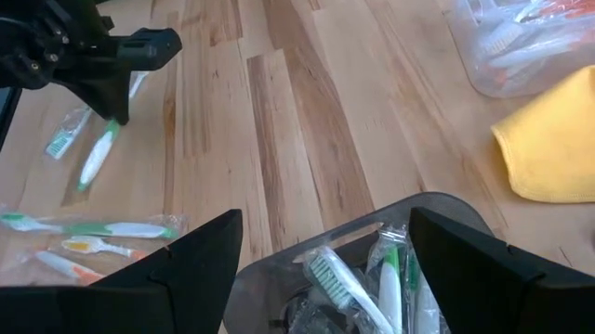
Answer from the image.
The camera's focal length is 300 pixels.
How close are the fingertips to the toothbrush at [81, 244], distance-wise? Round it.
Distance is 28cm.
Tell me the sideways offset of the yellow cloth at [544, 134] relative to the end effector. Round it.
Approximately 16cm to the right.
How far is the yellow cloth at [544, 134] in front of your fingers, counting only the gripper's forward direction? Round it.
11cm.
